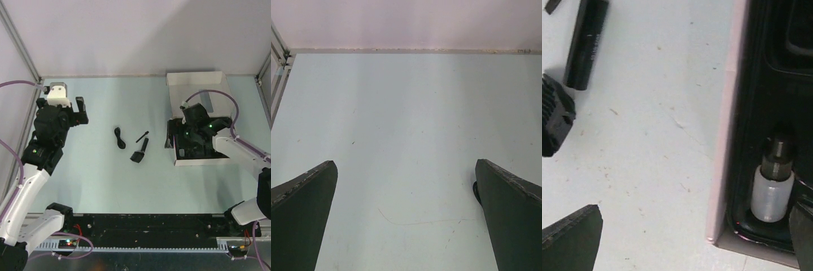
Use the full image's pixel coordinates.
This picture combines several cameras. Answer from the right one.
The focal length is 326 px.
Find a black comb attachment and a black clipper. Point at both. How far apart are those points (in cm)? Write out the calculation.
Black comb attachment: pixel (553, 115), depth ≈ 26.0 cm
Black clipper: pixel (586, 38), depth ≈ 22.3 cm
Offset across the image ≈ 6.1 cm
Depth offset = 26.0 - 22.3 = 3.7 cm
Total distance = sqrt(offset across the image^2 + depth offset^2) = sqrt(6.1^2 + 3.7^2) = 7.1 cm
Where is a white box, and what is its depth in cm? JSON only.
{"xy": [727, 136], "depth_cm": 16.6}
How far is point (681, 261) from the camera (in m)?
0.283
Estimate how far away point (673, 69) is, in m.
0.226
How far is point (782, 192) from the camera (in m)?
0.175
